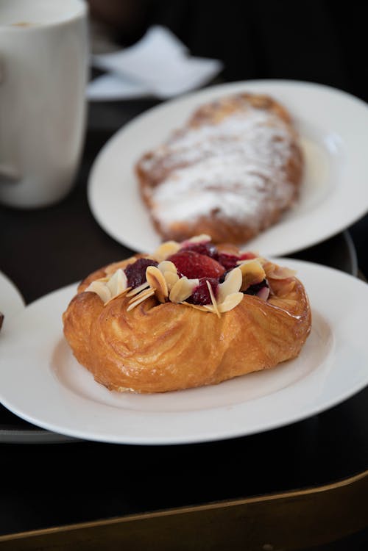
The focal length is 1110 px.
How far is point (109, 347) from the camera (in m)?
0.492
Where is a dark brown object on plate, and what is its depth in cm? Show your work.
Location: (224, 171)
Edges: (150, 215), (293, 128)
Size in pixels = √((293 − 150)² + (215 − 128)²) = 167 px
Actual size ≈ 10.9 cm
Depth = focal length × actual size / size in pixels = 1110 × 10.9 / 167 = 72.4 cm
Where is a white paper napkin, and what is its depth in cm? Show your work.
Location: (150, 68)
Edges: (90, 83), (219, 61)
Size in pixels = √((219 − 90)² + (83 − 61)²) = 131 px
Actual size ≈ 11.2 cm
Depth = focal length × actual size / size in pixels = 1110 × 11.2 / 131 = 94.9 cm
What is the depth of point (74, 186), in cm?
77.0
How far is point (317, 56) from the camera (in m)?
1.194
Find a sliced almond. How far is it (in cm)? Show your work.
Location: (157, 283)
Edges: (149, 266), (165, 300)
Size in pixels = √((165 − 149)² + (300 − 266)²) = 38 px
Actual size ≈ 1.6 cm
Depth = focal length × actual size / size in pixels = 1110 × 1.6 / 38 = 46.7 cm
